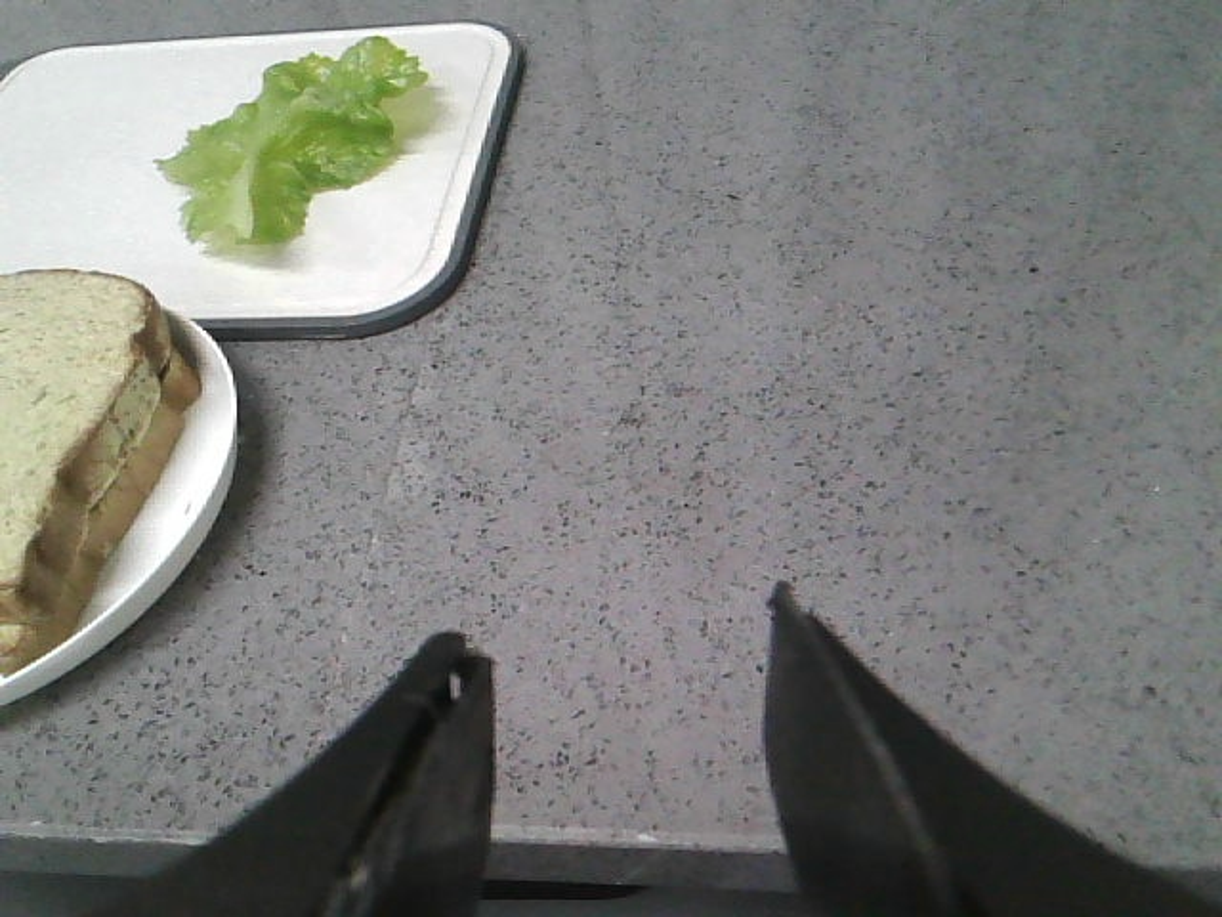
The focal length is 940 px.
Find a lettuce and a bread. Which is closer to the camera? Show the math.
Lettuce: pixel (316, 132), depth ≈ 44.4 cm
Bread: pixel (100, 386), depth ≈ 32.2 cm
Compare the depths: 32.2 < 44.4
Closer: bread
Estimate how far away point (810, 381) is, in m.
0.341
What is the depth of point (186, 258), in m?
0.419
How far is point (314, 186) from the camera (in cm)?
44.1
